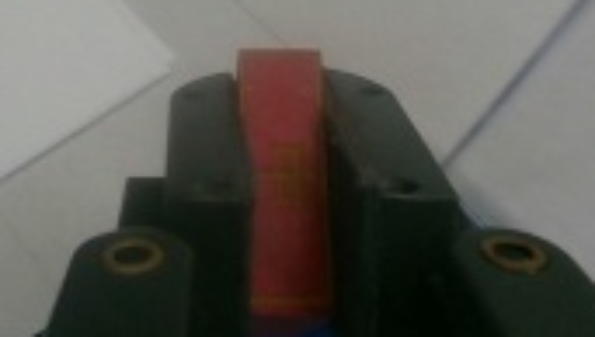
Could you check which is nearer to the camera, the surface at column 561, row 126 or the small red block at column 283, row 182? The small red block at column 283, row 182
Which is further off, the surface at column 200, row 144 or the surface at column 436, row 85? The surface at column 436, row 85
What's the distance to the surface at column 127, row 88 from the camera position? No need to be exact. 210 mm
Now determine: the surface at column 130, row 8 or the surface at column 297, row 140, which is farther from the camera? The surface at column 130, row 8
